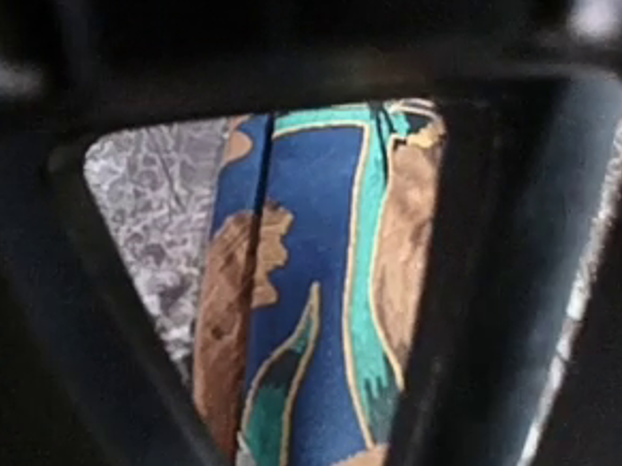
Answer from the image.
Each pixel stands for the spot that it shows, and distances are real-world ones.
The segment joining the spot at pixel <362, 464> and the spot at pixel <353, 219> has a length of 1.6 in.
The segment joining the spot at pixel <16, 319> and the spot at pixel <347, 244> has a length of 3.6 in.
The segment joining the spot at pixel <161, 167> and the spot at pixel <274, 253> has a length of 1.6 in.
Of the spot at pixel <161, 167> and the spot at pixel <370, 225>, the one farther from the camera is the spot at pixel <161, 167>.
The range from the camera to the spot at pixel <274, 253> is 4.8 in.
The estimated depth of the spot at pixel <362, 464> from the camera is 4.0 in.
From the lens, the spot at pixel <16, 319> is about 1.2 in away.
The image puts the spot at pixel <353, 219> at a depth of 4.8 in.
